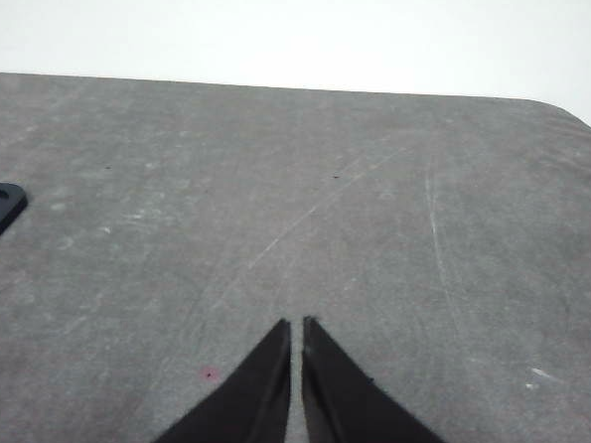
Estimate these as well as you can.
Q1. How far away from the viewer does pixel (x=572, y=419) sit? (Unit: cm) A rough figure will do.
A1. 24cm.

Q2. How much distance lies between pixel (x=297, y=47) and pixel (x=572, y=419), point to point? (Unit: cm) A rough figure will do.
A2. 58cm.

Q3. Give the depth of pixel (x=535, y=71) relative to the camera. (Unit: cm) A rough figure will do.
A3. 70cm.

Q4. What's the range from the camera to pixel (x=455, y=86)? (Unit: cm) A rough figure will do.
A4. 71cm.

Q5. Length of the straight line joining pixel (x=455, y=86) and pixel (x=418, y=272)? (Unit: cm) A rough figure will do.
A5. 48cm.

Q6. Tell me how far into the scene pixel (x=297, y=47) sits, measured from the camera. (Unit: cm) A rough figure will do.
A6. 67cm.

